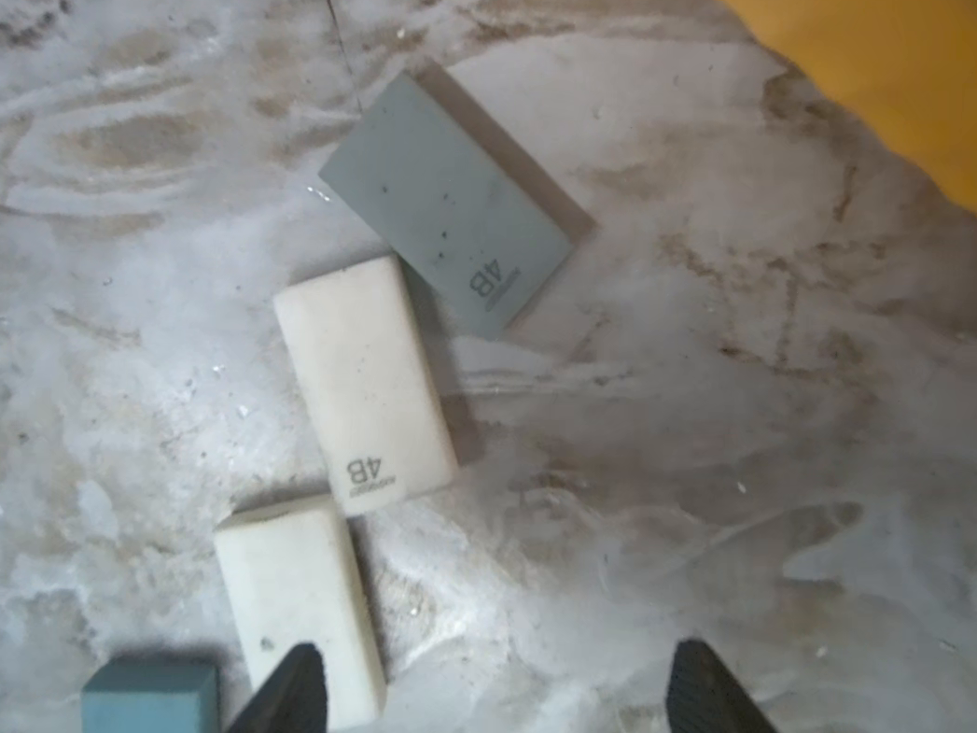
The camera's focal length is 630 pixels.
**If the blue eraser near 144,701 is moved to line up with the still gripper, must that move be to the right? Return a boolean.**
True

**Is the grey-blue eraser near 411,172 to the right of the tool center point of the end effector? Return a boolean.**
False

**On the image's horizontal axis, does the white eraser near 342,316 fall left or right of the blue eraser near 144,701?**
right

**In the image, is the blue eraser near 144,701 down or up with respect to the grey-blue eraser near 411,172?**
down

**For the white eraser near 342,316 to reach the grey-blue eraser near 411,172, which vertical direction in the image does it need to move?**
up

